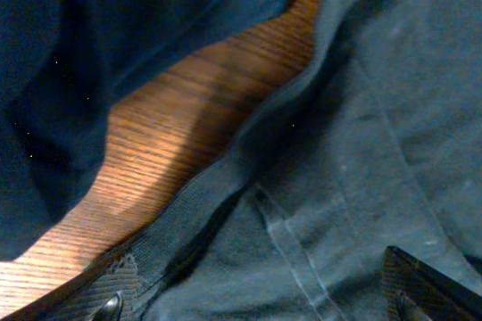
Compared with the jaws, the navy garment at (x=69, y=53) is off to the left.
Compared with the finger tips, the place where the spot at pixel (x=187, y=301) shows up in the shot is lower.
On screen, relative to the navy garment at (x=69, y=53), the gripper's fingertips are lower.
